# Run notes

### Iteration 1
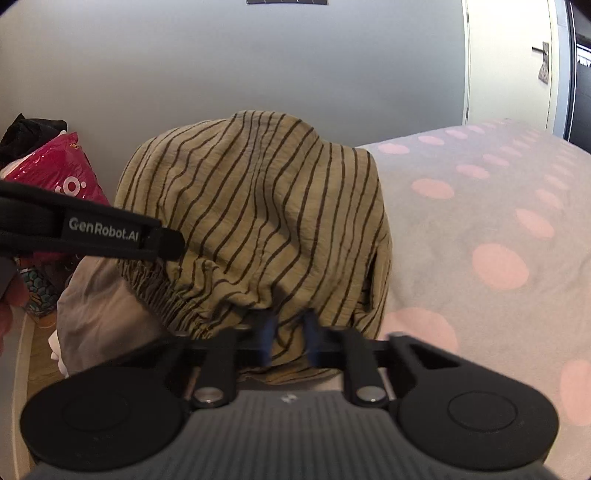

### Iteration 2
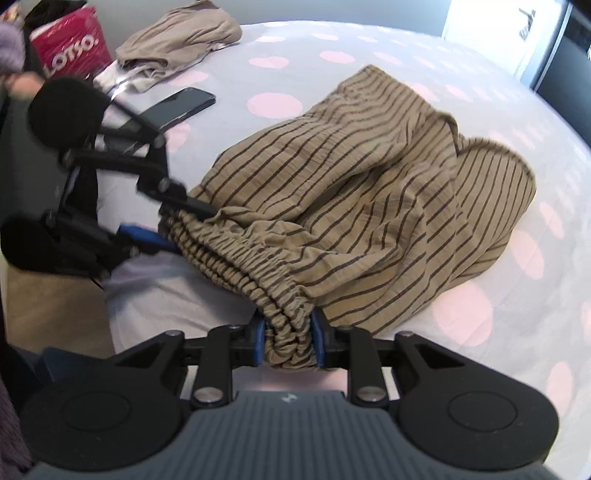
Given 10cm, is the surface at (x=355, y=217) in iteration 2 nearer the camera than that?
no
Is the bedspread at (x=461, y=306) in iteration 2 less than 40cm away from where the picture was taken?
yes
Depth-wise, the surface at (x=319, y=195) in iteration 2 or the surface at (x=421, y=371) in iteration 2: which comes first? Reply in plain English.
Comparing the surface at (x=319, y=195) in iteration 2 with the surface at (x=421, y=371) in iteration 2, the nearer to the camera is the surface at (x=421, y=371) in iteration 2.
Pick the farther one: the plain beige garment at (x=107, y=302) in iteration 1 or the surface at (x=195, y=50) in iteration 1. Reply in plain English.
Depth comparison of the plain beige garment at (x=107, y=302) in iteration 1 and the surface at (x=195, y=50) in iteration 1: the farther is the surface at (x=195, y=50) in iteration 1.
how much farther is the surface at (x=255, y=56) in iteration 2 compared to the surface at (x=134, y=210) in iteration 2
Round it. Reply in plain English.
Along the optical axis, the surface at (x=255, y=56) in iteration 2 is offset behind the surface at (x=134, y=210) in iteration 2 by 21cm.
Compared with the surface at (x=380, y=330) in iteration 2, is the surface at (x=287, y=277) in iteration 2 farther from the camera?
no
